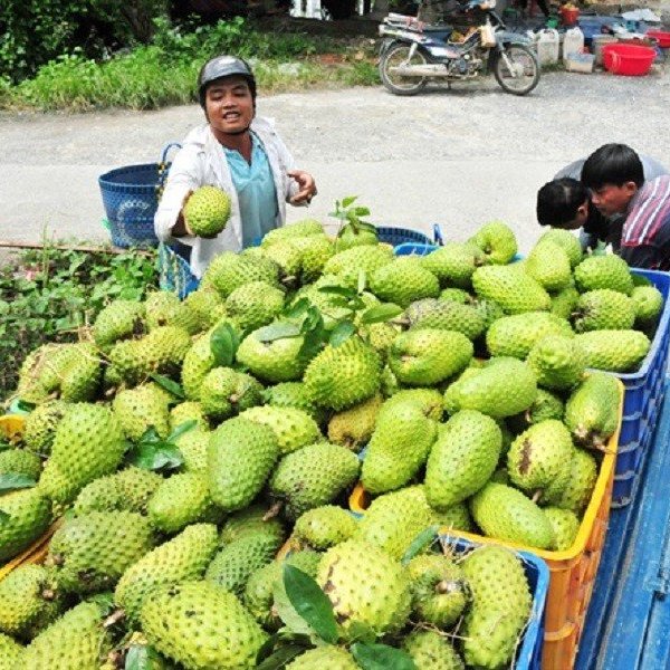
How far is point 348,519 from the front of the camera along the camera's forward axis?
1.77 meters

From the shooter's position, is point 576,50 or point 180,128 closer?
point 180,128

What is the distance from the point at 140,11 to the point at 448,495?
1243cm

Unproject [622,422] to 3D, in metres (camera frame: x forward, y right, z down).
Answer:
(2.24, 0.79, 0.24)

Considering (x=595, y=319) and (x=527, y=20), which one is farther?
(x=527, y=20)

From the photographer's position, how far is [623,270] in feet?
8.48

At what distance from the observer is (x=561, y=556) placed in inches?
63.4

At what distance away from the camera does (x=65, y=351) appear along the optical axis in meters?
2.44

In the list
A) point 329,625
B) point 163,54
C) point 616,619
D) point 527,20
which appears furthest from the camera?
point 527,20

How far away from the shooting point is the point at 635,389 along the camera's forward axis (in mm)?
2211

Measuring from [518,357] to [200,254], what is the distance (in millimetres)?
1990

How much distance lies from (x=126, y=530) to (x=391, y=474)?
60 centimetres

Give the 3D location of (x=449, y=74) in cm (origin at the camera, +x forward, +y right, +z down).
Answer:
(1114, 157, -357)

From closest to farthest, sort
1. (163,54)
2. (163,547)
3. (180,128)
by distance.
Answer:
(163,547) < (180,128) < (163,54)

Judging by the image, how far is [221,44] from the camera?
39.9 feet

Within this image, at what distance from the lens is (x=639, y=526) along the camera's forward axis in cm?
238

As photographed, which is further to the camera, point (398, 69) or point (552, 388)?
point (398, 69)

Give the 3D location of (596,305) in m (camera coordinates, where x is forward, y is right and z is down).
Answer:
(2.43, 0.78, -0.09)

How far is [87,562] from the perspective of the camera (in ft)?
5.55

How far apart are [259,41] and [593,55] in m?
5.21

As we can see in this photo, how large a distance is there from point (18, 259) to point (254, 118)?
2.75 meters

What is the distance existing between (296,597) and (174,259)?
2.56 m

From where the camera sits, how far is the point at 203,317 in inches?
102
